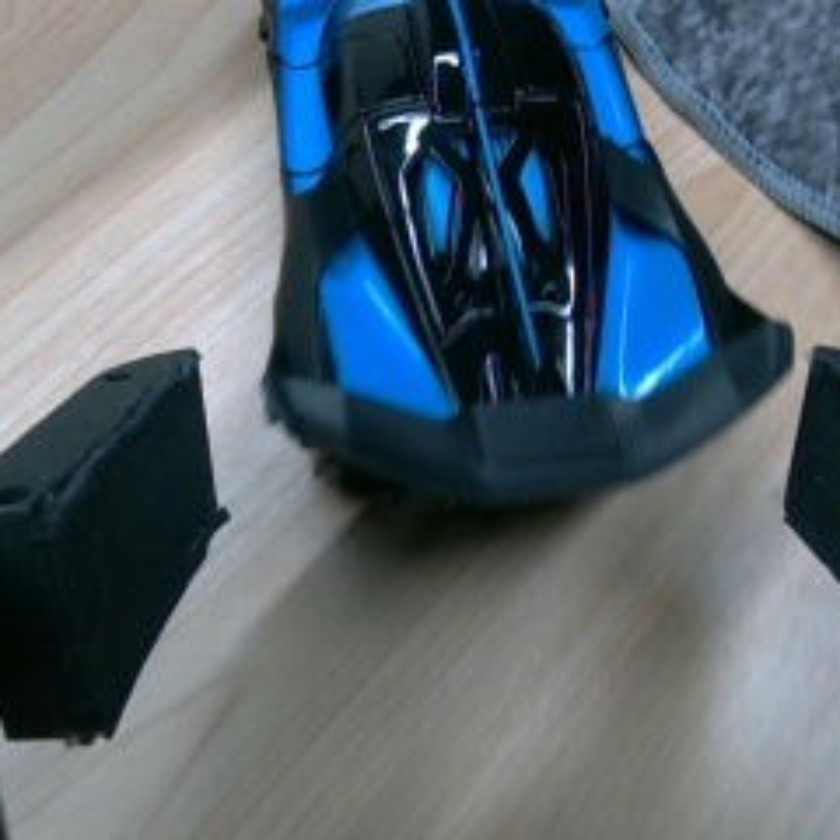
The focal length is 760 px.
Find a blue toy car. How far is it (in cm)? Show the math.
Pixel: (523, 348)
Opposite edges: (283, 253), (703, 249)
Size in the image = sqrt((703 - 283)^2 + (253 - 249)^2) = 420 px
Real size ≈ 6.2 cm
Depth = focal length * real size / size in the image = 760 * 6.2 / 420 = 11.2 cm
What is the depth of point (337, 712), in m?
0.108
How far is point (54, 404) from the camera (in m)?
0.129
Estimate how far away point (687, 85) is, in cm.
16.5
